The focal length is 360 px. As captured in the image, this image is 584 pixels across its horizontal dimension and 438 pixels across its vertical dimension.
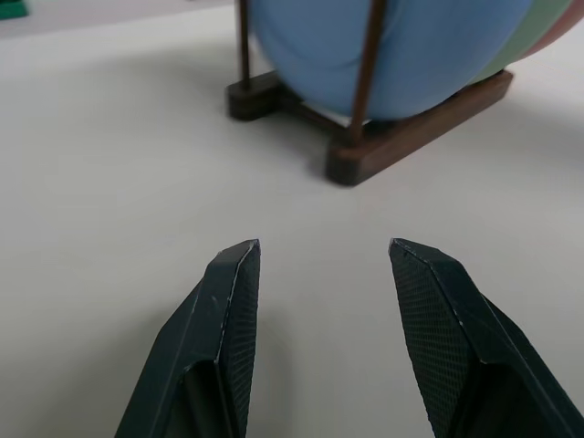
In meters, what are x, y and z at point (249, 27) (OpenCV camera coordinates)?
(-0.027, -0.120, 0.223)

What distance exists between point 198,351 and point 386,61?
156 millimetres

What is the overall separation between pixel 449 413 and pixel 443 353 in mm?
11

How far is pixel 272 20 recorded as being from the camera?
0.201m

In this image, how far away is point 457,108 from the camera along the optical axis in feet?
0.839

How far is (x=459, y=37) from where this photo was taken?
15.6 centimetres

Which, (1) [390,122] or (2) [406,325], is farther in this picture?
(1) [390,122]

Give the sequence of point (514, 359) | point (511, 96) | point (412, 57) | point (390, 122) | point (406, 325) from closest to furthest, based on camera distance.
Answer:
point (514, 359) → point (406, 325) → point (412, 57) → point (390, 122) → point (511, 96)

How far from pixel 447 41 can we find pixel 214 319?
6.17 inches

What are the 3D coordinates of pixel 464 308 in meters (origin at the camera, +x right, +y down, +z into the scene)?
(0.032, 0.017, 0.067)

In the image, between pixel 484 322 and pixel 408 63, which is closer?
pixel 484 322

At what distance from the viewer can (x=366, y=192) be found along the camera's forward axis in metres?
0.202

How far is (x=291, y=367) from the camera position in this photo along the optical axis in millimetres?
112

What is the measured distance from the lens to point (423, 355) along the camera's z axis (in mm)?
79

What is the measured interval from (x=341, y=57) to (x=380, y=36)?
0.028 metres

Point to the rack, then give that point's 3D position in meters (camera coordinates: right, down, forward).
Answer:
(411,127), at (0.075, -0.058, 0.224)

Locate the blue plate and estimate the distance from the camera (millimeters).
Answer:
(392, 46), 161 millimeters

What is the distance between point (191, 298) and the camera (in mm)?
71

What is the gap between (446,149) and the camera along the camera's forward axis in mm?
241
